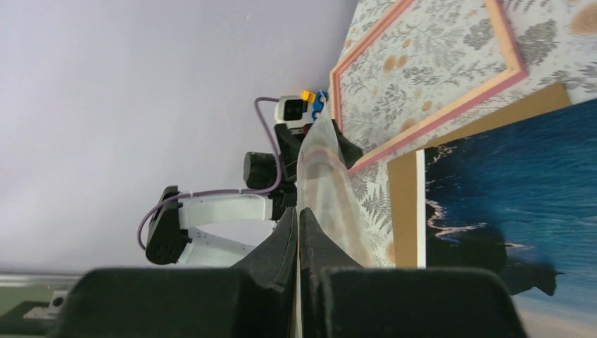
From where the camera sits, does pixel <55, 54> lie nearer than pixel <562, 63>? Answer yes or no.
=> No
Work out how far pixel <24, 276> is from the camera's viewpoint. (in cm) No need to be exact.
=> 83 centimeters
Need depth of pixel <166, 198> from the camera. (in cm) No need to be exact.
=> 58 centimeters
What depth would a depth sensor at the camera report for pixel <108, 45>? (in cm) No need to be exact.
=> 72 centimeters
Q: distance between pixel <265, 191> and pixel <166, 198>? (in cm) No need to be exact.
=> 19 centimeters
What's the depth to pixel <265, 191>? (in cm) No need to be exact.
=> 59 centimeters
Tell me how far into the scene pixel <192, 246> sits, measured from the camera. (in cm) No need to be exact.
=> 59 centimeters
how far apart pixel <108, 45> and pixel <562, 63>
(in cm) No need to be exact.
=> 88 centimeters
